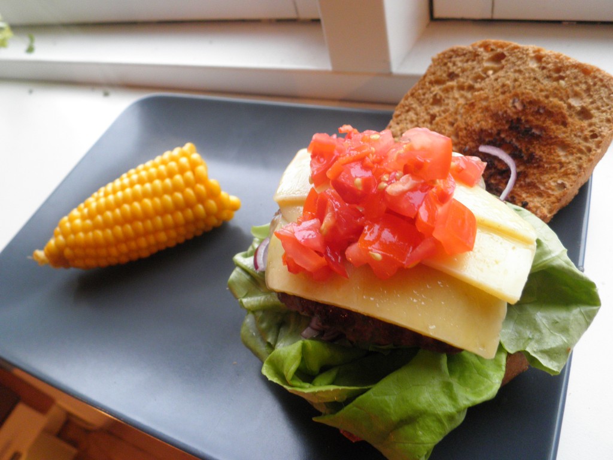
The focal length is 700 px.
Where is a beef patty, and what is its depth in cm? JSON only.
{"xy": [360, 326], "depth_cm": 26.4}
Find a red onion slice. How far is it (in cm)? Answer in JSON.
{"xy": [509, 163], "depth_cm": 31.5}
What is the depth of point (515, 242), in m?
0.25
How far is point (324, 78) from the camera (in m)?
0.42
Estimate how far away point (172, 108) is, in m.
0.45
